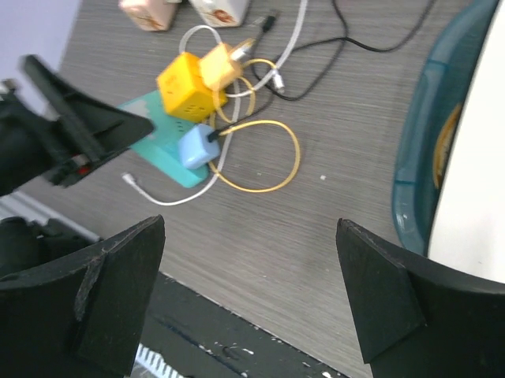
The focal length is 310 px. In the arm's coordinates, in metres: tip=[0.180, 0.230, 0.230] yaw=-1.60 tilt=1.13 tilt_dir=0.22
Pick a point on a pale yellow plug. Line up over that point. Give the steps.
Pale yellow plug: at (219, 70)
Spot straight below the gripper: (341, 240)
Offset right in the picture ≈ -0.119 m
Offset up in the picture ≈ 0.200 m
Picture right, in the arm's axes = (cos(yaw), sin(yaw)) = (cos(-1.60), sin(-1.60)) = (-0.029, -1.000)
Picture up, in the arm's axes = (-sin(yaw), cos(yaw)) = (1.000, -0.029)
Move = offset right × picture right + offset up × picture up = -0.119 × (-0.029, -1.000) + 0.200 × (1.000, -0.029) = (0.203, 0.113) m
Goal = tip + move = (0.180, 0.230) + (0.203, 0.113) = (0.383, 0.343) m
Length of the move = √(0.203² + 0.113²) = 0.232 m
Lined up to begin with (within 0.02 m)? 0.232 ≥ 0.02, so no
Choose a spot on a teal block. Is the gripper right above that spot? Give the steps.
Teal block: at (158, 149)
Spot straight below the gripper: (341, 240)
Offset right in the picture ≈ -0.189 m
Offset up in the picture ≈ 0.106 m
Picture right, in the arm's axes = (cos(yaw), sin(yaw)) = (cos(-1.60), sin(-1.60)) = (-0.029, -1.000)
Picture up, in the arm's axes = (-sin(yaw), cos(yaw)) = (1.000, -0.029)
Move = offset right × picture right + offset up × picture up = -0.189 × (-0.029, -1.000) + 0.106 × (1.000, -0.029) = (0.111, 0.186) m
Goal = tip + move = (0.180, 0.230) + (0.111, 0.186) = (0.291, 0.416) m
Length of the move = √(0.111² + 0.186²) = 0.217 m
Lined up (within 0.02 m)? 0.217 ≥ 0.02, so no
